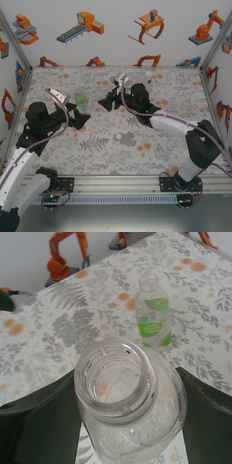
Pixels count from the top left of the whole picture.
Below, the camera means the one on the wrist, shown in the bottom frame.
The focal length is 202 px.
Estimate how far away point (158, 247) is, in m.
0.61
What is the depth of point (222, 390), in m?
0.34
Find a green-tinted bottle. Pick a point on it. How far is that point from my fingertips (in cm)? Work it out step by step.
Where the fingertips would meet: pixel (131, 370), depth ~ 14.9 cm
Green-tinted bottle: pixel (153, 317), depth ~ 31.6 cm
Ahead = object depth - fingertip depth = 31.6 - 14.9 = 16.7 cm
Right of the fingertips ~ 3.3 cm
Down from the fingertips ~ -6.2 cm
Total distance = sqrt(ahead**2 + right**2 + down**2) = sqrt(16.7**2 + 3.3**2 + (-6.2)**2) = 18.1 cm
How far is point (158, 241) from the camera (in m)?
0.62
